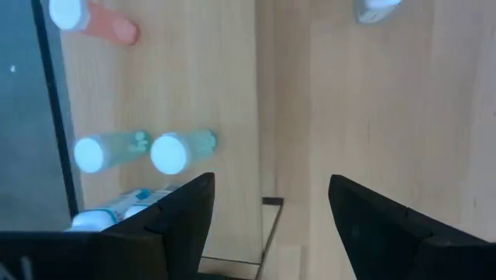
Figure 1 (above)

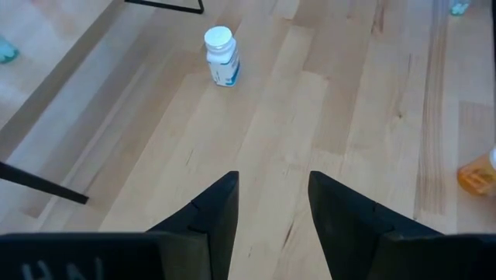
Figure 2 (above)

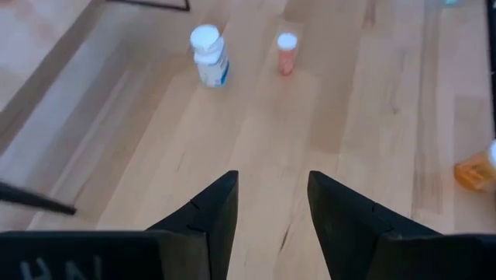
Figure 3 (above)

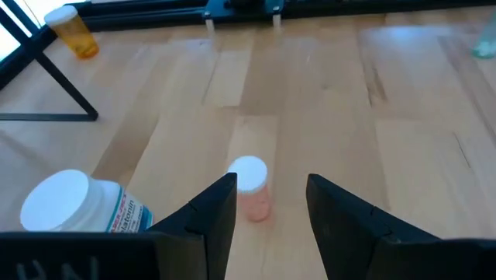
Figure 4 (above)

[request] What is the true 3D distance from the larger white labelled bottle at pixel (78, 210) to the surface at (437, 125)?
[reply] 29.7 cm
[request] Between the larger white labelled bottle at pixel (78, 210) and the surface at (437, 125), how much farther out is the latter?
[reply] 9.6 cm
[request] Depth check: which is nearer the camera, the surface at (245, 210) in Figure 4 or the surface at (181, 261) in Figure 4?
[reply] The surface at (181, 261) in Figure 4
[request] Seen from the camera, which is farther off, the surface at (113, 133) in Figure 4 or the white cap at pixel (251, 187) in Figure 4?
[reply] The surface at (113, 133) in Figure 4
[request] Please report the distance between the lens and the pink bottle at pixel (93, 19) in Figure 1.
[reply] 17.9 cm
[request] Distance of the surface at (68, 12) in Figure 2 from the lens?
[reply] 30.5 cm
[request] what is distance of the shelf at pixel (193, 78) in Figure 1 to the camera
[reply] 21.7 cm
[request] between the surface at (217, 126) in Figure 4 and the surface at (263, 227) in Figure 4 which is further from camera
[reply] The surface at (217, 126) in Figure 4
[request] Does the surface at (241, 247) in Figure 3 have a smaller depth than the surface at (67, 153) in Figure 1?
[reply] Yes
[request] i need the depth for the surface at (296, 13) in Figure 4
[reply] 38.1 cm
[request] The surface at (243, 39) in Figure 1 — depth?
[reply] 20.2 cm
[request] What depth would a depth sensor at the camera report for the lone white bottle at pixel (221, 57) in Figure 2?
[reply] 36.1 cm
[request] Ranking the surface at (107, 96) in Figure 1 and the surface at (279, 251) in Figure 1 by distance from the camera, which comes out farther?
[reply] The surface at (279, 251) in Figure 1
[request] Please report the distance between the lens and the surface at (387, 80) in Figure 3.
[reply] 37.8 cm
